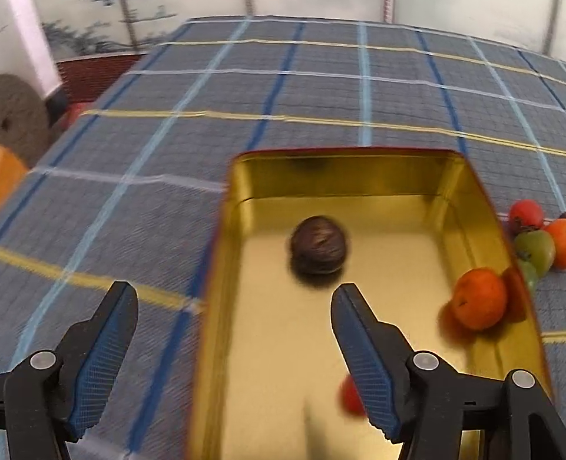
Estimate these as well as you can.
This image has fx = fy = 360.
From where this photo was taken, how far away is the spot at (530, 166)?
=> 30.9 cm
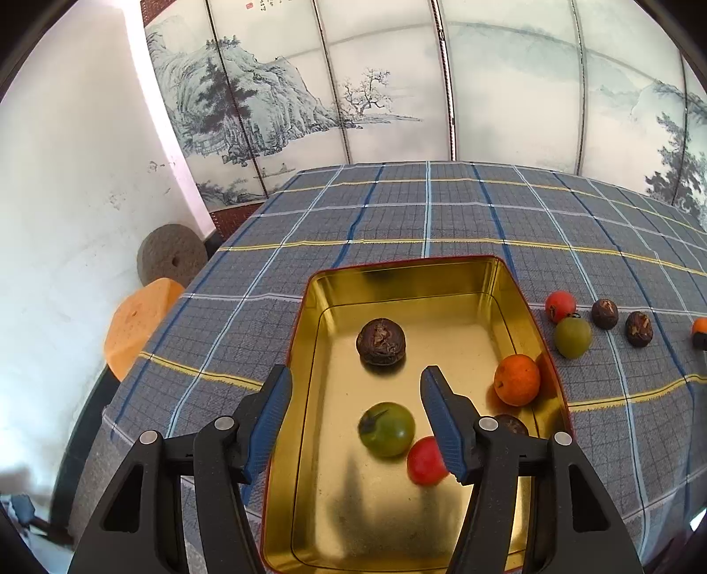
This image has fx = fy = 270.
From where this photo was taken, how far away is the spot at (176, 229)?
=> 128.9 cm
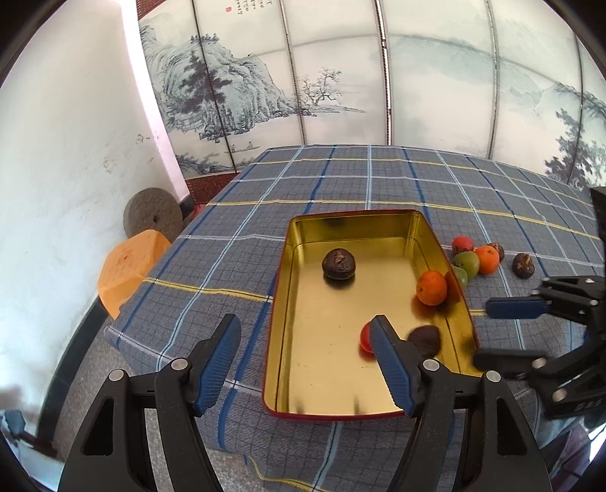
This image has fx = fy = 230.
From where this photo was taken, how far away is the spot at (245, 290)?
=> 28.4 cm
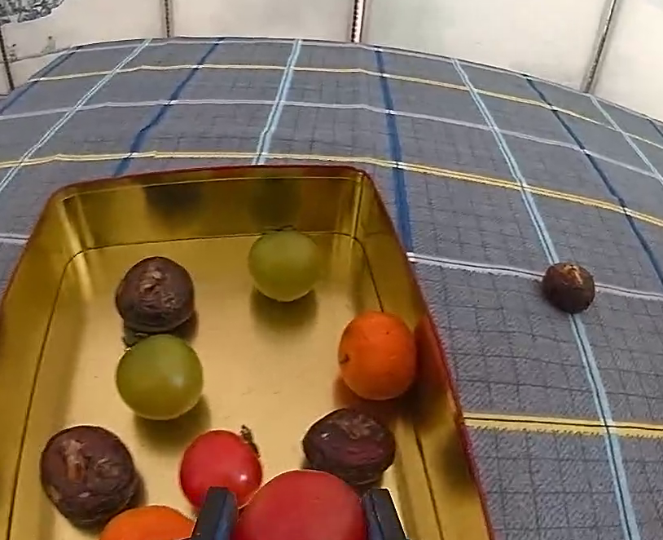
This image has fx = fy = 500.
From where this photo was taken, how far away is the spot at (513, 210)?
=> 35.9 cm
